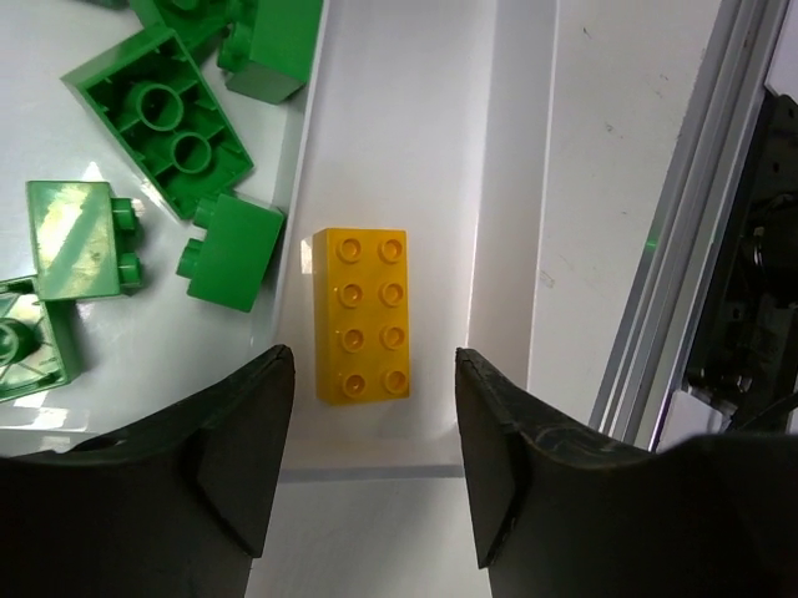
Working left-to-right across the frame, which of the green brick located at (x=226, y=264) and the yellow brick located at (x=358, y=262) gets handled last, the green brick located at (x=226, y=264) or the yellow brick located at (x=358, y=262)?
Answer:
the yellow brick
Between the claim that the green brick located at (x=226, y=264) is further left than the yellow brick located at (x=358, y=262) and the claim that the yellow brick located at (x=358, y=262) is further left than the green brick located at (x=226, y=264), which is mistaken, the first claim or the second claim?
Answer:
the second claim
